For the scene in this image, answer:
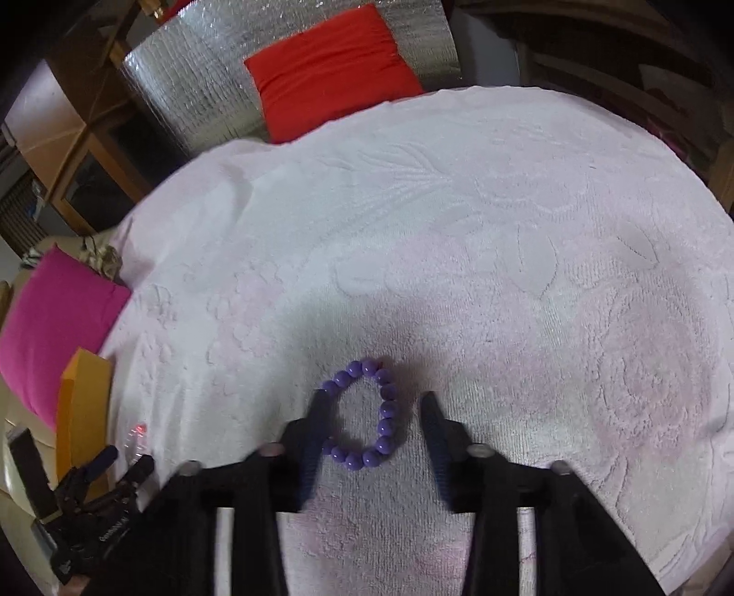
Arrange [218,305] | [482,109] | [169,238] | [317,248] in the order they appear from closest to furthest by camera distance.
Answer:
[317,248], [218,305], [482,109], [169,238]

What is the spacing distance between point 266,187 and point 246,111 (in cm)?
63.4

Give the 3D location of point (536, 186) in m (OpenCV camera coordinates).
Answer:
(0.138, -0.114, 0.186)

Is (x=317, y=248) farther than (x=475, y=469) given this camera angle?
Yes

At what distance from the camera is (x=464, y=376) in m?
0.139

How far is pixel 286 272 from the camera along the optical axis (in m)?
0.224

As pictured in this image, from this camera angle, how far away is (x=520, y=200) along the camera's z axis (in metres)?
0.182

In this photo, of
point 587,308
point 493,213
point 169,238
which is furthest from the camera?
point 169,238

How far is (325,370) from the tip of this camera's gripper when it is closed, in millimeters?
50

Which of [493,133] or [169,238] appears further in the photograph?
[169,238]

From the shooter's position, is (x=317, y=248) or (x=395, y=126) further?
(x=395, y=126)

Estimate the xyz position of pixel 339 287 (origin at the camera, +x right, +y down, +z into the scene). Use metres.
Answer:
(-0.022, -0.025, 0.195)

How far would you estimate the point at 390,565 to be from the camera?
10.3 cm

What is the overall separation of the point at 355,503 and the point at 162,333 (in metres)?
0.296

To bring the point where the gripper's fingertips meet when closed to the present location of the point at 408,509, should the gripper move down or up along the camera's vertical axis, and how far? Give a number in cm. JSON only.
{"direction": "down", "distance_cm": 5.5}

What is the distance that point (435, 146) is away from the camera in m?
0.260

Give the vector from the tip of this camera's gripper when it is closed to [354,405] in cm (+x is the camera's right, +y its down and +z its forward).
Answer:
(-1.0, 0.9, 2.2)

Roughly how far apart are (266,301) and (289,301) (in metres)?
0.025

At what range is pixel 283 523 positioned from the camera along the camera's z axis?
0.129 metres

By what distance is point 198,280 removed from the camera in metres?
0.290

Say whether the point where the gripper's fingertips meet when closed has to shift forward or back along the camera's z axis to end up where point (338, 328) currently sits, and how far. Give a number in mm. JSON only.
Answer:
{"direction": "forward", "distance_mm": 51}

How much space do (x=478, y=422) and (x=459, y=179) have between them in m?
0.197

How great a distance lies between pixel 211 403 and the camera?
19.4 centimetres

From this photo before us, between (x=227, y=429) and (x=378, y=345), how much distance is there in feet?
0.416

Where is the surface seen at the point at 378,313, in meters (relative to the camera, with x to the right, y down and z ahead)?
(0.005, -0.006, 0.175)

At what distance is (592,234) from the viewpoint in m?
0.150

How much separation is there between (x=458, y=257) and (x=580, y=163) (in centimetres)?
18.7
